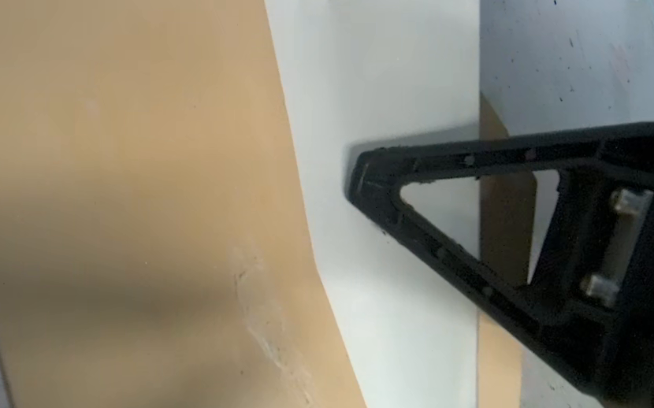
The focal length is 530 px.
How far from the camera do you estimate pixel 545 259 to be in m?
0.159

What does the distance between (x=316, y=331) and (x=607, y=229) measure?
0.259 feet

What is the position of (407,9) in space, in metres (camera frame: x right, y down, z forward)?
(0.023, -0.054, 0.164)

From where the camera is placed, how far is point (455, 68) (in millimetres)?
164

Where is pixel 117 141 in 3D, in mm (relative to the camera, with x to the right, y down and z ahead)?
(-49, -13, 115)

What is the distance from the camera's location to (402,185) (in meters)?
0.164

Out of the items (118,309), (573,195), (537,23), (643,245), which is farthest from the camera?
(537,23)

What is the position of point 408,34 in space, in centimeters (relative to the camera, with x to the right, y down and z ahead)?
(2.3, -4.8, 16.4)

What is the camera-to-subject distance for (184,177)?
127 millimetres

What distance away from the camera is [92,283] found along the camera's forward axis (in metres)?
0.106

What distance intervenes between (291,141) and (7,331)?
8.9 centimetres

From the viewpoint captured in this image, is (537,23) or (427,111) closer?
(427,111)

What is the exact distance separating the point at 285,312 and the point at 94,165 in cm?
6.2

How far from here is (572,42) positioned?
0.348 meters

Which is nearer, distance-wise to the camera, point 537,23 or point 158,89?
point 158,89

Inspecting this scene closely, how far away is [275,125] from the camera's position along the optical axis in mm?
152

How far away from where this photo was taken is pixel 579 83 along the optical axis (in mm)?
344

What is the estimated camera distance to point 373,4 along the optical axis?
165 millimetres

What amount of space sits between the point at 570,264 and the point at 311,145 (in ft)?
0.247

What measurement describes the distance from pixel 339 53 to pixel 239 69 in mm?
36

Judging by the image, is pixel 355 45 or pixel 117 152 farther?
pixel 355 45

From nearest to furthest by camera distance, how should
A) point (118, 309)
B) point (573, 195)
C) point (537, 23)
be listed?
point (118, 309) < point (573, 195) < point (537, 23)
